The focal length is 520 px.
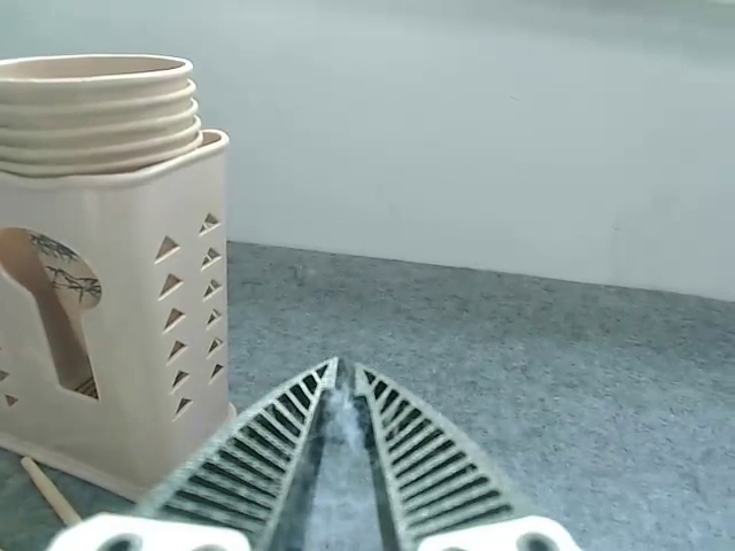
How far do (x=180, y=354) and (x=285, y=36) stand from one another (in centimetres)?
28.8

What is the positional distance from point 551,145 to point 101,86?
0.359 meters

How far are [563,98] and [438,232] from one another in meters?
0.150

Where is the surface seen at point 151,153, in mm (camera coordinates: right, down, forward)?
(-78, -42, 175)

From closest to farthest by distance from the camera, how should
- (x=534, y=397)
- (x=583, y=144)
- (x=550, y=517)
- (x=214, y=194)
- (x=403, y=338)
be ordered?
(x=214, y=194) < (x=550, y=517) < (x=534, y=397) < (x=403, y=338) < (x=583, y=144)

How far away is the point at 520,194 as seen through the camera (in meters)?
0.452

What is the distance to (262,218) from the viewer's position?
47.5 centimetres

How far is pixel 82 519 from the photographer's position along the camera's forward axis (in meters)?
0.230

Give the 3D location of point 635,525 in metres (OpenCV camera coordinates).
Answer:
(0.126, 0.123, 0.256)

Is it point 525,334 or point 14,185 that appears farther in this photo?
point 525,334

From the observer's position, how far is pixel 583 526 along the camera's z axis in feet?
0.827

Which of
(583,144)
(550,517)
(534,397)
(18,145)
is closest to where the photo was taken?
(18,145)

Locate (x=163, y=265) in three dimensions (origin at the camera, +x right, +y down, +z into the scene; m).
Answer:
(-0.081, -0.004, 0.193)

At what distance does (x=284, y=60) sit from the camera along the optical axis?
0.413 m

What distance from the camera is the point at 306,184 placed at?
458 millimetres

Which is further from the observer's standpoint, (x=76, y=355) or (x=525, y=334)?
(x=525, y=334)

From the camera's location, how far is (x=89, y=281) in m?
0.189

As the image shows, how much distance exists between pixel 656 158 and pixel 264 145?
12.95 inches

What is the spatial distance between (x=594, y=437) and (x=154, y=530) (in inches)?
11.32

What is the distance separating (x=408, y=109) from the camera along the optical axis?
1.393 ft

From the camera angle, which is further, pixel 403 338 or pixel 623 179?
pixel 623 179

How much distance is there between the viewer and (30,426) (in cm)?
24.4

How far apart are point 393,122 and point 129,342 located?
0.298m
